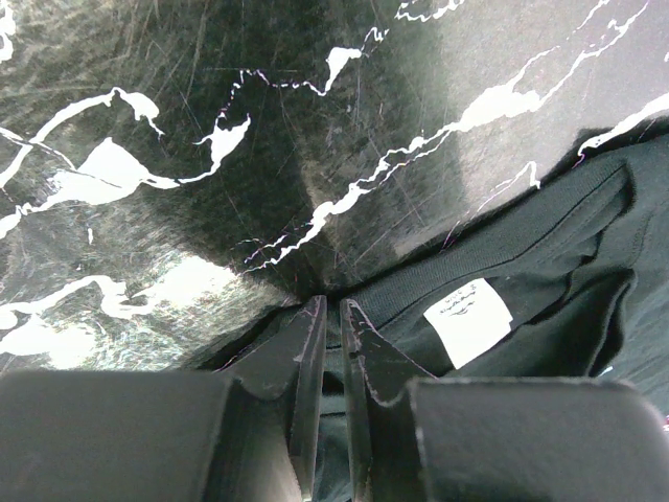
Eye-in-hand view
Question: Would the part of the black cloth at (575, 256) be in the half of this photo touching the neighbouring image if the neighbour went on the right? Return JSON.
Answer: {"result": "yes"}

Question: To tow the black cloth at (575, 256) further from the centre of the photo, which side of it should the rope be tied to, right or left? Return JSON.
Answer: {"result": "right"}

